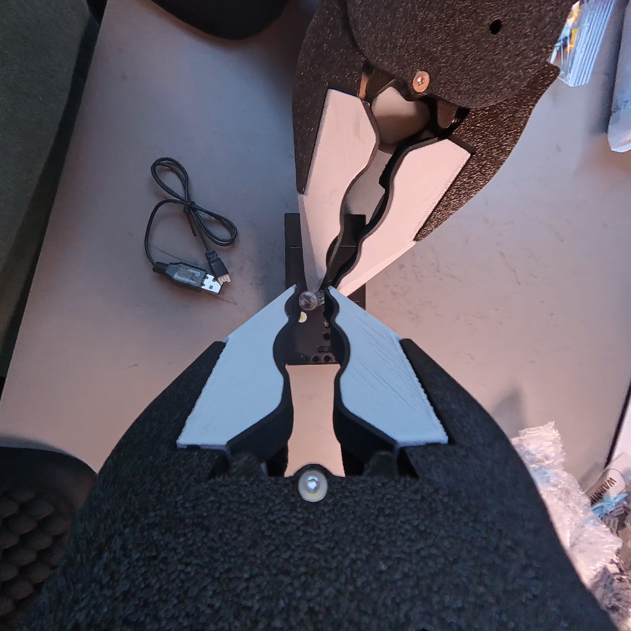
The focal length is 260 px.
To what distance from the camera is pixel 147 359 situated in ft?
0.655

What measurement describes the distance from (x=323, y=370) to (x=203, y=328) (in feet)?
0.321

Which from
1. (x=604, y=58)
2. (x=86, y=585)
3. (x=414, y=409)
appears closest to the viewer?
(x=86, y=585)

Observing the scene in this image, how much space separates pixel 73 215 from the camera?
189 millimetres

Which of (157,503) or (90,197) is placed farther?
(90,197)

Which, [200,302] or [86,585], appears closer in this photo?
[86,585]

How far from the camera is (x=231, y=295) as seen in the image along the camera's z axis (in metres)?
0.202

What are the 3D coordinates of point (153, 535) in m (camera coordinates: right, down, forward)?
(-0.028, 0.038, 0.045)

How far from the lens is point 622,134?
0.663 ft

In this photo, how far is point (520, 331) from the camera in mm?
223

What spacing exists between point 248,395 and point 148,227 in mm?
175

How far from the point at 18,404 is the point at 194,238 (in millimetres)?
176

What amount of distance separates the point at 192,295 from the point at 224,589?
18.7 centimetres

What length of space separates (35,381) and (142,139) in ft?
0.630

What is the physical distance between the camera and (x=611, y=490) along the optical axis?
0.750 ft

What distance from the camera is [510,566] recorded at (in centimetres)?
4.2

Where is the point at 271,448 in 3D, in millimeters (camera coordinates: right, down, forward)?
(-12, 37, 74)

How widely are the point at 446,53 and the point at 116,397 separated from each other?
27.0 centimetres

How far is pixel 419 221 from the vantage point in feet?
0.411

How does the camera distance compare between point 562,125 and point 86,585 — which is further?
point 562,125

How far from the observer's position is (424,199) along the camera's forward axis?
0.394 feet

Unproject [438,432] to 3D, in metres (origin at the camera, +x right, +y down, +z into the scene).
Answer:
(0.030, 0.029, 0.065)

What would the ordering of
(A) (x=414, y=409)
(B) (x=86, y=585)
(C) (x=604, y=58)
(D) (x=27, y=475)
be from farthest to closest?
(C) (x=604, y=58) → (D) (x=27, y=475) → (A) (x=414, y=409) → (B) (x=86, y=585)
